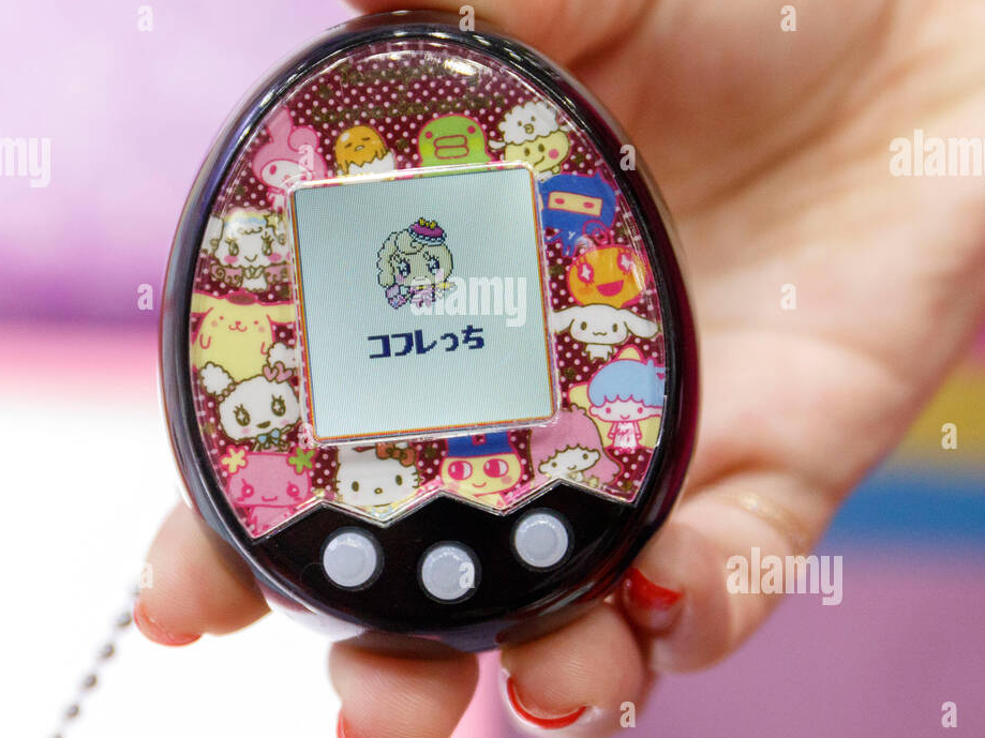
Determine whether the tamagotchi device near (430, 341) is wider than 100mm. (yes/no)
No.
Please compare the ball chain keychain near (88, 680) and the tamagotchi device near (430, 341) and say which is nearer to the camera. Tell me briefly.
That would be the tamagotchi device.
